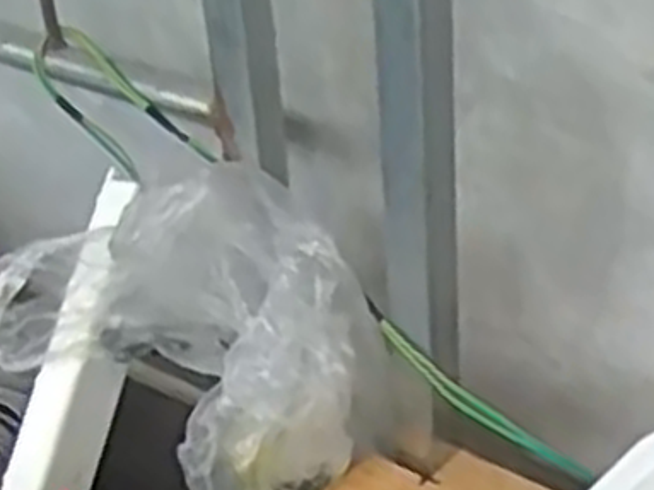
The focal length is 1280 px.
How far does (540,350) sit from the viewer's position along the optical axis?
70.4 centimetres

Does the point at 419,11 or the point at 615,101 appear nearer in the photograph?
the point at 419,11

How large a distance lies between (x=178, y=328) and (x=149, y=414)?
0.084m

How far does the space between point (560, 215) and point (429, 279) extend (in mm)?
95

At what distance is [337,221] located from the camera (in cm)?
75.1

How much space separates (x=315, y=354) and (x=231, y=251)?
2.56 inches

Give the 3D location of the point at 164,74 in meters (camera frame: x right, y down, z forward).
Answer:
(-0.099, -0.104, 0.777)

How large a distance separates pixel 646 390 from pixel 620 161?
0.125 m

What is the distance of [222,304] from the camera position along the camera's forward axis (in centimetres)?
63.7

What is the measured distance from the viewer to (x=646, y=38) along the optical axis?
57.2cm

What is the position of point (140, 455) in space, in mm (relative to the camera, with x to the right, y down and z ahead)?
(-109, 123, 747)

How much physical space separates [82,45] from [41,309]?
0.152m

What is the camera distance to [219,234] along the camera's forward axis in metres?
0.631

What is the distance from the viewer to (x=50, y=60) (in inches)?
29.02

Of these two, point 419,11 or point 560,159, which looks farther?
point 560,159

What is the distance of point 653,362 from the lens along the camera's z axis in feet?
2.132

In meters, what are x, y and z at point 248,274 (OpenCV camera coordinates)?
(-0.039, 0.014, 0.632)

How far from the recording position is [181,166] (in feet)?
1.966

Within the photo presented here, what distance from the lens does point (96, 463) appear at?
73.3 cm

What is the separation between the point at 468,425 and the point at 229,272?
149mm
